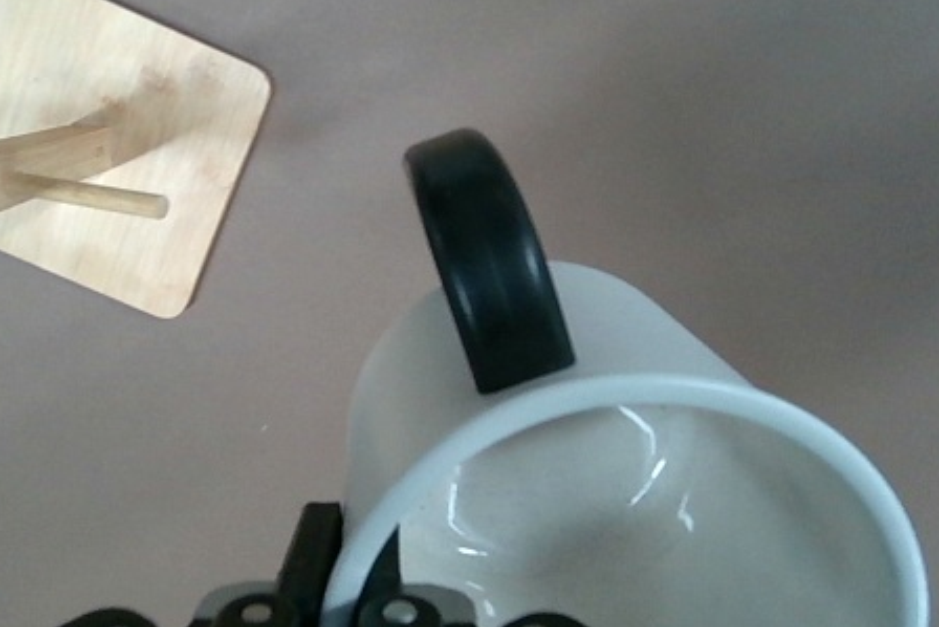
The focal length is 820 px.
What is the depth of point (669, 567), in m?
0.187
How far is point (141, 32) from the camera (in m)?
0.449
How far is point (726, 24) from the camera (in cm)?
45.1
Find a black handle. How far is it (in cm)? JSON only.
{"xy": [472, 210], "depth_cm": 11.3}
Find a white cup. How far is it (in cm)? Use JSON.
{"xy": [636, 493], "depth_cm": 19.9}
